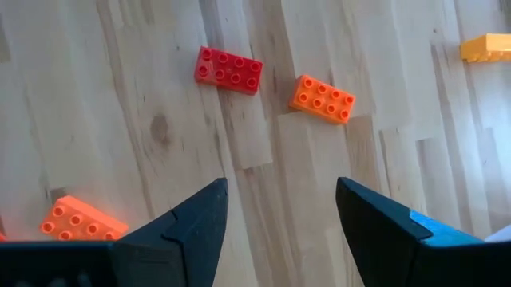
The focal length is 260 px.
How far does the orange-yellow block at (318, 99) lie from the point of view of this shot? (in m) Roughly 0.267 m from the viewpoint.
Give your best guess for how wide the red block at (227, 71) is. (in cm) That'd be about 3.3 cm.
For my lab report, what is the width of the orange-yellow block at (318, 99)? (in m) Around 0.034 m across.
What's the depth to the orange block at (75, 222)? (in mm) About 229 mm.
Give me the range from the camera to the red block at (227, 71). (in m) Close to 0.256 m.
